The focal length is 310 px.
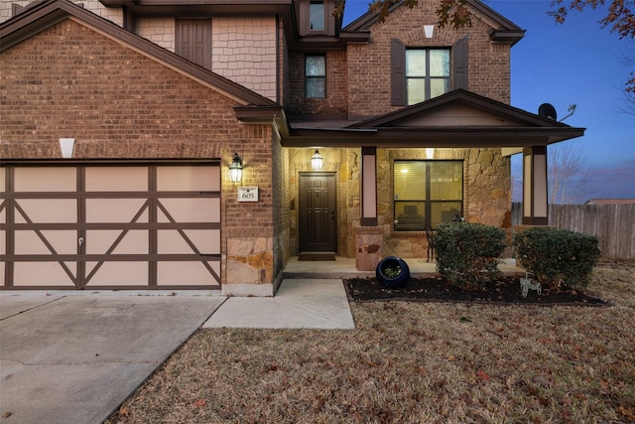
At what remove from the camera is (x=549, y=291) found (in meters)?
6.00

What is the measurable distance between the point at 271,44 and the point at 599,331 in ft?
28.5

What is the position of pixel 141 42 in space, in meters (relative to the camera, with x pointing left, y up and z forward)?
(3.15, 3.03, 5.54)

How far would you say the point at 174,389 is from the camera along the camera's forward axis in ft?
9.58

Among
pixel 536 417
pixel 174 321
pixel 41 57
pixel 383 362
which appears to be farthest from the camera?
pixel 41 57

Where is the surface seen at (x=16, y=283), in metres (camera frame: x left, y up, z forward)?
(5.82, -1.38, 5.99)

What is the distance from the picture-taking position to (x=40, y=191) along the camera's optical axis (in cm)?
602

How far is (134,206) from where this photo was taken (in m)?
6.05

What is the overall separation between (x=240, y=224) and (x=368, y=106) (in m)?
5.34

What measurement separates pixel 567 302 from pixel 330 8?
9.67 metres

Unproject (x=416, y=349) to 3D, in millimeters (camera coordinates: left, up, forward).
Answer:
(-1181, -1638, 3703)

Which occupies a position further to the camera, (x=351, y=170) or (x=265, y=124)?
(x=351, y=170)

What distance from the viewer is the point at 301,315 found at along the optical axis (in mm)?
4879

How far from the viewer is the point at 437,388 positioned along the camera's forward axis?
293 centimetres

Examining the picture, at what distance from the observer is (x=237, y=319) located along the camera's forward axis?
185 inches

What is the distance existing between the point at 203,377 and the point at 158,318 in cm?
204

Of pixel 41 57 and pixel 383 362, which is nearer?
pixel 383 362

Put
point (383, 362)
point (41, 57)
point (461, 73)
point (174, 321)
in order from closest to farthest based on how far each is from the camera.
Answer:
point (383, 362)
point (174, 321)
point (41, 57)
point (461, 73)

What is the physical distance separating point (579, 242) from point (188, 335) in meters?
6.85

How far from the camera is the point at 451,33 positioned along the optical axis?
891 cm

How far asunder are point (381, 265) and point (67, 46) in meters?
7.24

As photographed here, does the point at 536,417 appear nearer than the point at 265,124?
Yes

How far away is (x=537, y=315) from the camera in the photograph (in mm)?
4871
